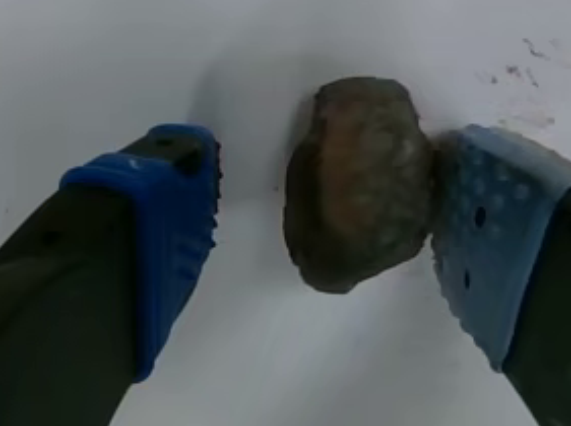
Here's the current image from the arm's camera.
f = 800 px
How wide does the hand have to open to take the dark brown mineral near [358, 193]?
22mm.
